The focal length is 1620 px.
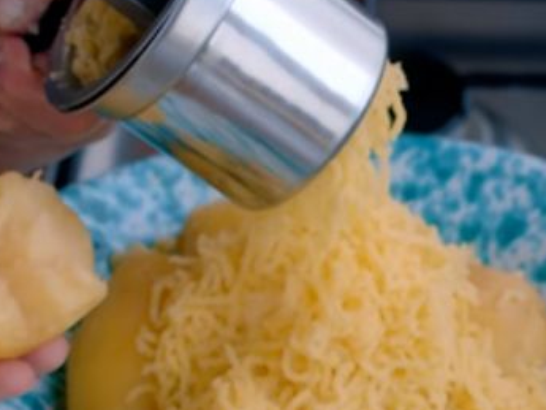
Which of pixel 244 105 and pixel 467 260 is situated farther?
pixel 467 260

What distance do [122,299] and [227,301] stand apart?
0.06 metres

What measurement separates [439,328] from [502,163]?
17cm

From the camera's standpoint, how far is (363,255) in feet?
2.73

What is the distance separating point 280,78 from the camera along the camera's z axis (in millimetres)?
753

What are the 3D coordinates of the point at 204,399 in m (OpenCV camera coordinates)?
(-0.03, 0.10, 0.79)

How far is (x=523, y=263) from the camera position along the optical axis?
0.94 m

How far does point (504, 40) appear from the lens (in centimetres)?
125

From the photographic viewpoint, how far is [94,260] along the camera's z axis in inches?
34.1

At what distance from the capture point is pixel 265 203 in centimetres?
82

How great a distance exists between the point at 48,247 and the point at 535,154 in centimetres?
45

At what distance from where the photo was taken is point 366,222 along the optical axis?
0.84 metres

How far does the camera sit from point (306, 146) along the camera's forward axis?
78cm

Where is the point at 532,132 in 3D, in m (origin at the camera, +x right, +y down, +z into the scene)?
(0.18, -0.05, 1.15)

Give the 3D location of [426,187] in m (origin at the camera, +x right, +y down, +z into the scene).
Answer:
(0.09, -0.01, 0.97)

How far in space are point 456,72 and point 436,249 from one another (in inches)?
12.8

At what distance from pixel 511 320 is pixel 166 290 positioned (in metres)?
0.18

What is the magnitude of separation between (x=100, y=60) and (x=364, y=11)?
0.43 ft

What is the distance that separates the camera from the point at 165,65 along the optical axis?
719 mm

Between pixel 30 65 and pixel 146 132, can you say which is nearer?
pixel 146 132

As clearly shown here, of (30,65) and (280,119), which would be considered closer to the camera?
(280,119)
